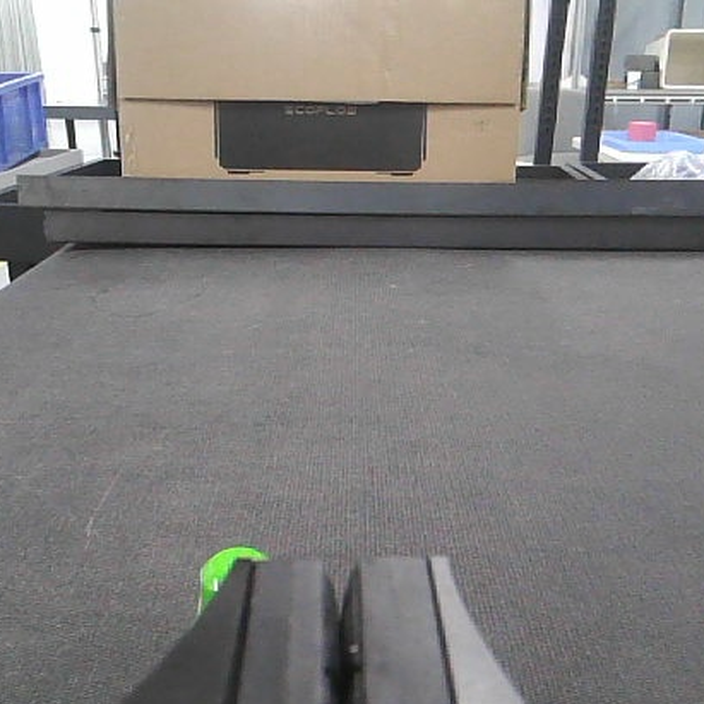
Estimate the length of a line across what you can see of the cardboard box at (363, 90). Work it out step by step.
Real size ≈ 46.5 cm
Endpoints: (117, 90), (523, 90)
Apparent size = 523 - 117 = 406 px
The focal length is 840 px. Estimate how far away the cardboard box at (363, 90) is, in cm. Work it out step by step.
Distance = focal length * real size / apparent size = 840 * 46.5 / 406 = 96.2 cm
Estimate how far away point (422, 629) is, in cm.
9.5
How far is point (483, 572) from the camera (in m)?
0.39
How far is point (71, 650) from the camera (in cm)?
34.5
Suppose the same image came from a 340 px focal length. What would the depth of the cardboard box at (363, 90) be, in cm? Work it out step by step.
Distance = focal length * real size / apparent size = 340 * 46.5 / 406 = 38.9 cm
